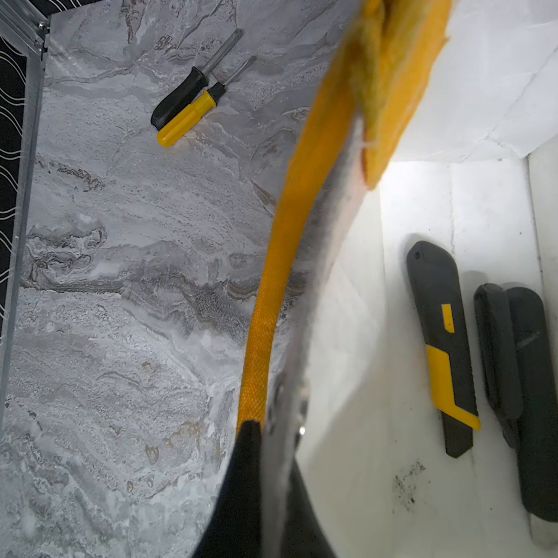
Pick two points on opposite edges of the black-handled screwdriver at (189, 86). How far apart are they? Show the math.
True size ≈ 14.8 cm
Opposite edges: (153, 126), (242, 30)
Size in the image = √((242 - 153)² + (126 - 30)²) = 131 px
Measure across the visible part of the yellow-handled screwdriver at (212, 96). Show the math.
True size ≈ 14.2 cm
Opposite edges: (159, 143), (256, 57)
Size in the image = √((256 - 159)² + (143 - 57)²) = 130 px
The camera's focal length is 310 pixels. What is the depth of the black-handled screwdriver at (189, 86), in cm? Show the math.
Distance = focal length × true size / size in the image = 310 × 14.8 / 131 = 35.0 cm
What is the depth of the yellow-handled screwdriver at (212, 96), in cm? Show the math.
Distance = focal length × true size / size in the image = 310 × 14.2 / 130 = 33.9 cm
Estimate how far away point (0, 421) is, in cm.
34.2
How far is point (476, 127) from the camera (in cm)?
22.0
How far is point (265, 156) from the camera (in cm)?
32.6
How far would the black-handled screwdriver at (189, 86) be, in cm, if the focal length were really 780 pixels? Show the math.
Distance = focal length × true size / size in the image = 780 × 14.8 / 131 = 88.1 cm
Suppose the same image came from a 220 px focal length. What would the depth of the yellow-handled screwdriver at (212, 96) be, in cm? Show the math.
Distance = focal length × true size / size in the image = 220 × 14.2 / 130 = 24.0 cm
